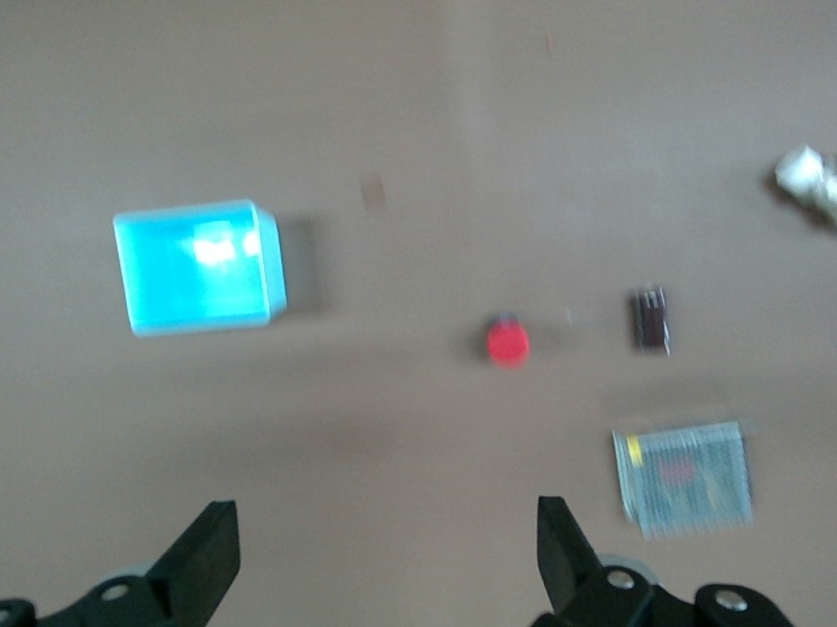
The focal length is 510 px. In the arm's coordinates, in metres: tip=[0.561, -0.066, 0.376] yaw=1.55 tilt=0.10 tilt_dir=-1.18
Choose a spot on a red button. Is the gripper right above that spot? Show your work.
Red button: at (506, 333)
Spot straight below the gripper: (446, 330)
Offset right in the image ≈ 0.060 m
Offset up in the image ≈ 0.007 m
Image right, in the arm's axes = (cos(yaw), sin(yaw)) = (cos(1.55), sin(1.55)) = (0.021, 1.000)
Image up, in the arm's axes = (-sin(yaw), cos(yaw)) = (-1.000, 0.021)
Move = offset right · image right + offset up · image up = 0.060 · (0.021, 1.000) + 0.007 · (-1.000, 0.021) = (-0.006, 0.060) m
Target = tip + move = (0.561, -0.066) + (-0.006, 0.060) = (0.555, -0.006) m
Distance to move = √((-0.006)² + 0.060²) = 0.060 m
Lined up (within 0.02 m)? 0.060 ≥ 0.02, so no
